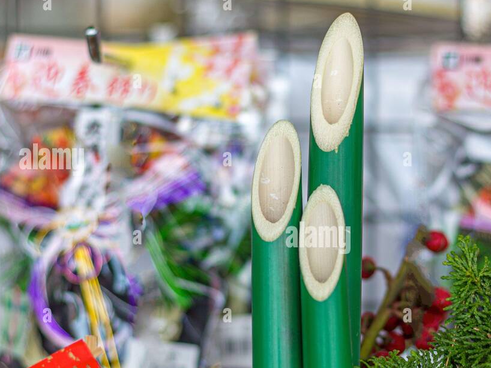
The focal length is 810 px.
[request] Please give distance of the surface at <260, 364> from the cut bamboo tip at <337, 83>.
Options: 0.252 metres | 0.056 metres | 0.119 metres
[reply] 0.119 metres
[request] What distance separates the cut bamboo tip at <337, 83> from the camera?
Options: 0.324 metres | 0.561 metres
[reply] 0.324 metres
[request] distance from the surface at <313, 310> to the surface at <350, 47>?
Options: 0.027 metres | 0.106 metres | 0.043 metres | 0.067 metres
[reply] 0.106 metres
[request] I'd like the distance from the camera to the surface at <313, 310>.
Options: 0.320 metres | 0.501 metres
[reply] 0.320 metres
